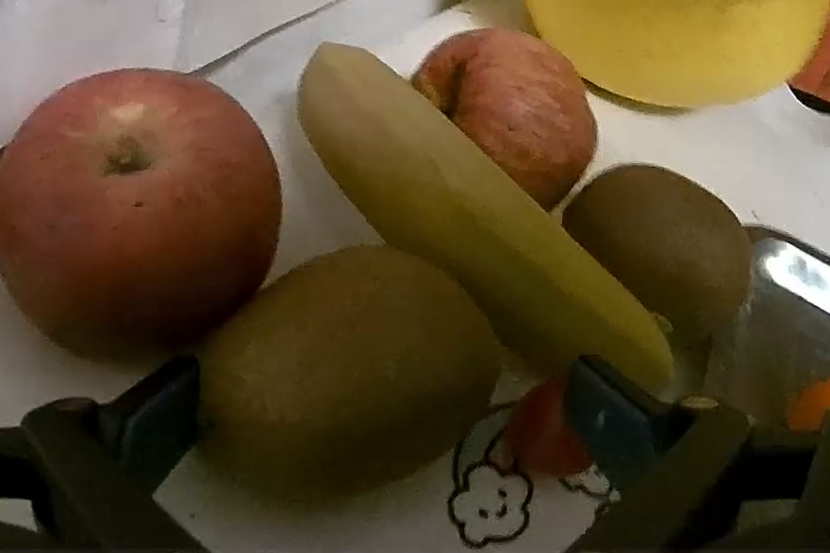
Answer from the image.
- If this photo were flipped left-to-right, would the fuzzy brown kiwi located at column 349, row 372 be to the right or left of the apple located at column 132, row 226?
- left
- To move the view from the fuzzy brown kiwi located at column 349, row 372 over to the apple located at column 132, row 226, should the frame pan right or left?
- left
